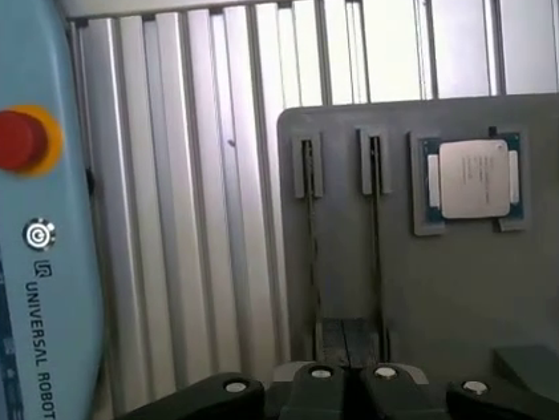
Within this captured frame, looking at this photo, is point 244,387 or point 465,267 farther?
point 465,267

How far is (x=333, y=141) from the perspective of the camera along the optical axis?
29.6 centimetres

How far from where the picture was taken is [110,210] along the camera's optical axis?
1.036 feet

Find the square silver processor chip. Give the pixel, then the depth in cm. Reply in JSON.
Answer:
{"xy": [470, 178], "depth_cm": 27.9}

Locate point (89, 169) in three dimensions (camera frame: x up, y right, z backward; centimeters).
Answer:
(2.4, -11.1, -31.0)

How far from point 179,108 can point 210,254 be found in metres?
0.088

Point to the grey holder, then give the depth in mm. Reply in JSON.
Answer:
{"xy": [461, 303], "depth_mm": 300}

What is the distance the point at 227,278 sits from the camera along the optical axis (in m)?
0.316

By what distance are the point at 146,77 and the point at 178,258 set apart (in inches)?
4.28

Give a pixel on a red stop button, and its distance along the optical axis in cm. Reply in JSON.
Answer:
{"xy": [16, 141], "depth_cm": 25.2}

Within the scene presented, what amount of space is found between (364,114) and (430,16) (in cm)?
7.0

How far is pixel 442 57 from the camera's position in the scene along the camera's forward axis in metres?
0.293

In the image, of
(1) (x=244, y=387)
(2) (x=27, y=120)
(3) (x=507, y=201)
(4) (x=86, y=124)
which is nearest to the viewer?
(1) (x=244, y=387)

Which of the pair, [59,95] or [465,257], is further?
[465,257]

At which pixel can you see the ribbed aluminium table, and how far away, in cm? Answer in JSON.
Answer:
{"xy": [197, 184], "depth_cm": 31.1}

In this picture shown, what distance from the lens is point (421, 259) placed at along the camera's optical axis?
0.298 meters

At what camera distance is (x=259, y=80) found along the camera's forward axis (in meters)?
0.303

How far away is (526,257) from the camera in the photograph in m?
0.295

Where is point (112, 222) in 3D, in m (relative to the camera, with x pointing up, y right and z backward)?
(-0.007, -0.099, -0.316)

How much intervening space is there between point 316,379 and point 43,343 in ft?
0.726

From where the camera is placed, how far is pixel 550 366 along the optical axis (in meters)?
0.270
